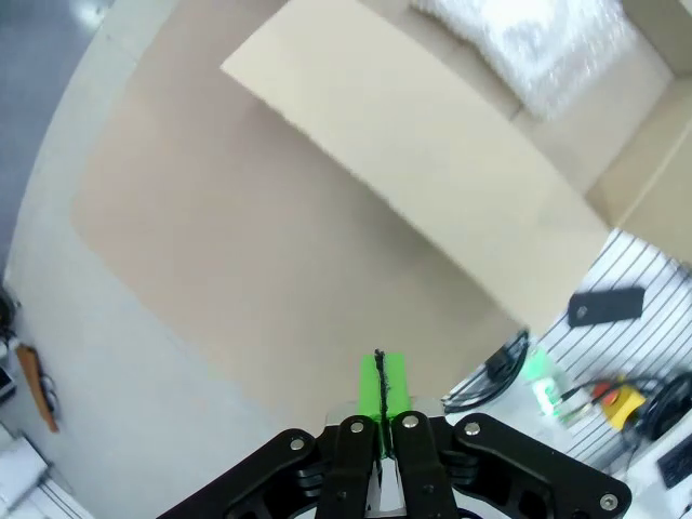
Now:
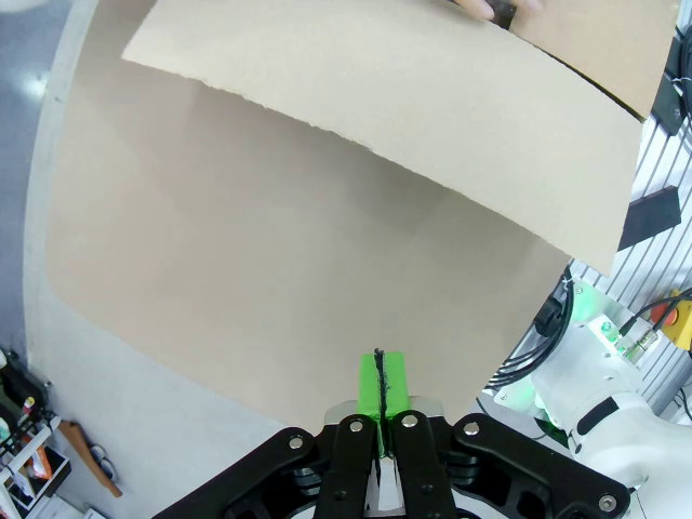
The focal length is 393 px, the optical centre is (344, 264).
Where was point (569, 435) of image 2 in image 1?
hidden
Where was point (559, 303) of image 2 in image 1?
[511, 358]
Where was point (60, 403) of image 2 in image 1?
[23, 326]
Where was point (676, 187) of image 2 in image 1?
[644, 289]
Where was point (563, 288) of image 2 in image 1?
[519, 346]
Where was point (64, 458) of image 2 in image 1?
[11, 381]
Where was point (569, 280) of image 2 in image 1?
[526, 341]
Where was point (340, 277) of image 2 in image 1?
[335, 284]
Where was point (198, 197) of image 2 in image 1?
[236, 183]
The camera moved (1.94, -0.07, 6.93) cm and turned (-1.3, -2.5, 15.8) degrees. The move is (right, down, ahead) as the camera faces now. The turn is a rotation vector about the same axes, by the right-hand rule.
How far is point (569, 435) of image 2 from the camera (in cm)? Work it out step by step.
Same point in image 1: hidden, so can't triangulate
Depth by eye ≈ 40.4 cm
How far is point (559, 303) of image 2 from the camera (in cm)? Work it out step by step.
Same point in image 1: (511, 358)
Lens distortion: too large to triangulate
Depth by eye ≈ 50.4 cm
